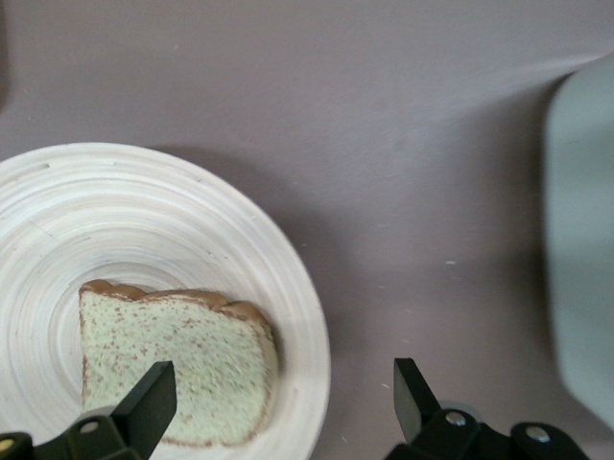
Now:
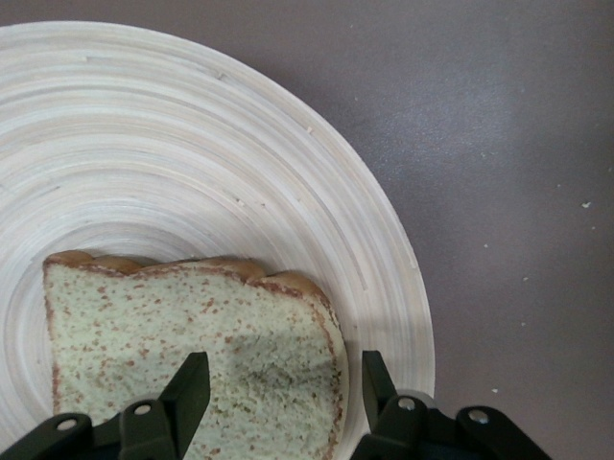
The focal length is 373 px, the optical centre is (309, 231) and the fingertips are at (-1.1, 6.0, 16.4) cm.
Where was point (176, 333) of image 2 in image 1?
[165, 340]
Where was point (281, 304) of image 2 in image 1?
[233, 324]
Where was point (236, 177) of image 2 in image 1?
[208, 239]
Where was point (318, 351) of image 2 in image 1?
[255, 355]
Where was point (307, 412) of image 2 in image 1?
[248, 394]
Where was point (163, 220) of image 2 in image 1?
[159, 263]
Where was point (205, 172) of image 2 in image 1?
[188, 234]
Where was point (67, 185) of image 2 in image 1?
[95, 236]
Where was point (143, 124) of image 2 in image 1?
[148, 202]
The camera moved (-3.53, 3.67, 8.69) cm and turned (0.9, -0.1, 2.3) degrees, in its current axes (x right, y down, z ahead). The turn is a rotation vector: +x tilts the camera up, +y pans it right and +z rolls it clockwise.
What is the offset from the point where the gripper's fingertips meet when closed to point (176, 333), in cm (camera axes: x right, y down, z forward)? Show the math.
Same point in image 1: (165, 340)
Lens distortion: small
Without the rotation = (165, 340) rotated by (-0.9, 0.1, -2.3) degrees = (170, 352)
Disparity in y = 352 - 333 = 19 px
Pixels from centre = 352 - 231 = 121 px
Depth = (focal length * move down - pixels from centre * move ahead) / disparity = (373 * 3.67 - 121 * 8.69) / 19 = (1368.91 - 1051.49) / 19 = 317.42 / 19 = 16.7 cm
Right of the camera = (x - centre x) * depth / focal length = (176 - 309) * 16.7 / 373 = -6.0 cm
Down from the camera = (y - centre y) * depth / focal length = (333 - 231) * 16.7 / 373 = 4.6 cm
Offset = (right, down, depth) - fingertips = (-6.0, 4.6, 16.7) - (-1.1, 6.0, 16.4) = (-4.9, -1.4, 0.3) cm
Is that point where the fingertips would close? maybe
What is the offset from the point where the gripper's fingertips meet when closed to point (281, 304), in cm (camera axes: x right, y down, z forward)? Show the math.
Same point in image 1: (233, 324)
Lens distortion: small
Without the rotation = (233, 324) rotated by (-0.9, 0.1, -2.3) degrees = (237, 333)
Disparity in x = 237 - 281 = -44 px
Pixels from centre = 237 - 309 = -72 px
Depth = (focal length * move right - pixels from centre * move ahead) / disparity = (373 * (-3.53) - (-72) * 8.69) / (-44) = (-1316.69 - (-625.68)) / (-44) = -691.01 / (-44) = 15.7 cm
Right of the camera = (x - centre x) * depth / focal length = (281 - 309) * 15.7 / 373 = -1.2 cm
Down from the camera = (y - centre y) * depth / focal length = (304 - 231) * 15.7 / 373 = 3.1 cm
Offset = (right, down, depth) - fingertips = (-1.2, 3.1, 15.7) - (-1.1, 6.0, 16.4) = (-0.1, -2.9, -0.7) cm
Is that point where the fingertips would close? no
